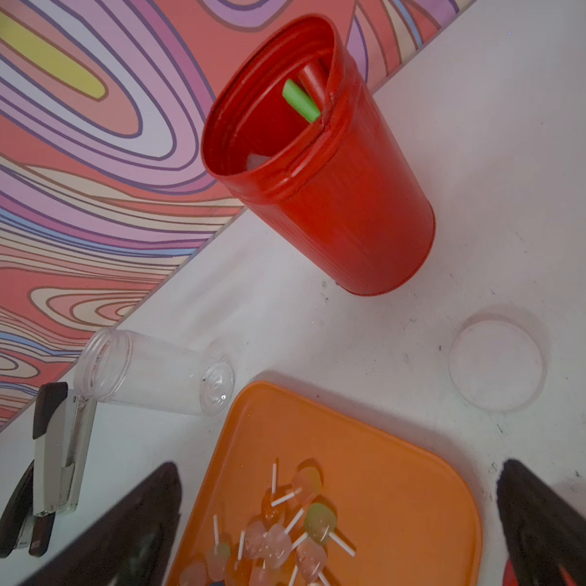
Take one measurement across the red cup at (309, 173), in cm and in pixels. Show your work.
True span ≈ 9.6 cm
Opposite edges: (250, 208), (388, 128)
Apparent span = √((388 - 250)² + (208 - 128)²) = 160 px
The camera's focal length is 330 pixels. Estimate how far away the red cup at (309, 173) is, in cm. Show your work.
Depth = focal length × true span / apparent span = 330 × 9.6 / 160 = 19.8 cm
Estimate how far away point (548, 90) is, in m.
0.27
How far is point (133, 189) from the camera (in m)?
0.43
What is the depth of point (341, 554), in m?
0.22
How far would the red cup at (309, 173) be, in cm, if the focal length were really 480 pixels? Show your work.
Depth = focal length × true span / apparent span = 480 × 9.6 / 160 = 28.8 cm
